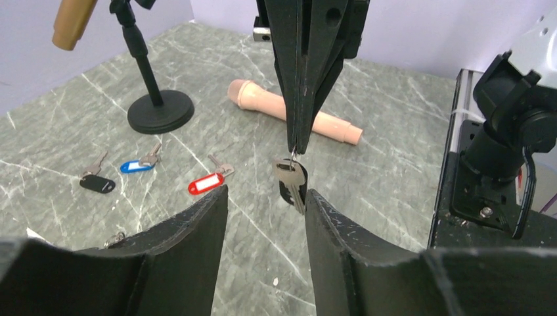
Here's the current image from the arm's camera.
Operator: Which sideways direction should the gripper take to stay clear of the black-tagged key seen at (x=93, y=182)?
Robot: Right.
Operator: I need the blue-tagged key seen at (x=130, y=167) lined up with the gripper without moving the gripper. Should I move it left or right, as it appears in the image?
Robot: Right.
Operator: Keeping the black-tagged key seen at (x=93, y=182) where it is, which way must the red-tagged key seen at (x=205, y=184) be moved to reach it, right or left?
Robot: Left.
